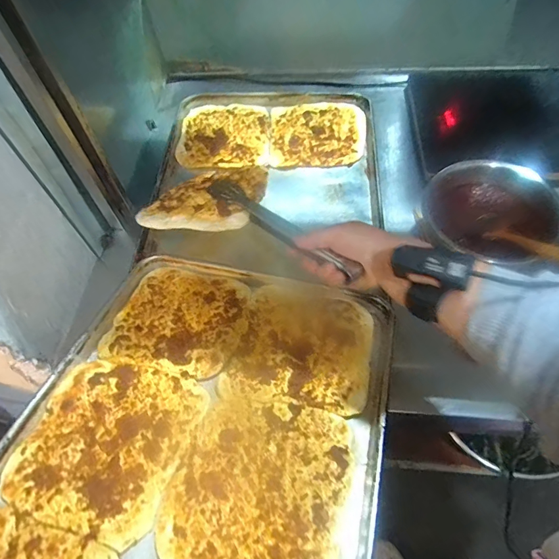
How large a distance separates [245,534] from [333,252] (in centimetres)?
30.5

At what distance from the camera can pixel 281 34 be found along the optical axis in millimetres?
923

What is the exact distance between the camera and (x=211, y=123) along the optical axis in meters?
0.848

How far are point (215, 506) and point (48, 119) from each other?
525 millimetres

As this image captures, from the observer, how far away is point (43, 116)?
53.9cm

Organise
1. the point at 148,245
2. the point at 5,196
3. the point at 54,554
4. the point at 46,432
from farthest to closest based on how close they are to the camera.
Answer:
1. the point at 148,245
2. the point at 5,196
3. the point at 46,432
4. the point at 54,554

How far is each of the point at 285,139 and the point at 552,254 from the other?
1.668ft

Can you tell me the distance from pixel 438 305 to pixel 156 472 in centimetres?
34.7

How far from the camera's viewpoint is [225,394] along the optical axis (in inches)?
19.78

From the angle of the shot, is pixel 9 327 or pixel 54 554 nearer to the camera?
pixel 54 554

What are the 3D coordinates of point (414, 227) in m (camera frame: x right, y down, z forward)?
(0.229, -0.087, 0.684)

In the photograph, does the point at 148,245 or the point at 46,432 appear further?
the point at 148,245

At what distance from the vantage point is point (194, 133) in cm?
83.6

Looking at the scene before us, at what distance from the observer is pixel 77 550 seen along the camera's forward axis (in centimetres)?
38.9

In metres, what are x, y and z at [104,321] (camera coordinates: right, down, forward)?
(-0.252, 0.061, 0.584)

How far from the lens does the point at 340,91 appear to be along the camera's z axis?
0.876 metres

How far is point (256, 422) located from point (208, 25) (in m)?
0.862

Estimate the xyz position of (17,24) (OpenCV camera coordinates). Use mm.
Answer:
(-307, -298, 473)

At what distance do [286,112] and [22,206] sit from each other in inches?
20.92

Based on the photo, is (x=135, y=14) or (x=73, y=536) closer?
(x=73, y=536)

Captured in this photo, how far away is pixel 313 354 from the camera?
0.542m

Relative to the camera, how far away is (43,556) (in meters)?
0.386

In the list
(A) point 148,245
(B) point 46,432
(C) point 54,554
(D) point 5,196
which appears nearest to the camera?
(C) point 54,554
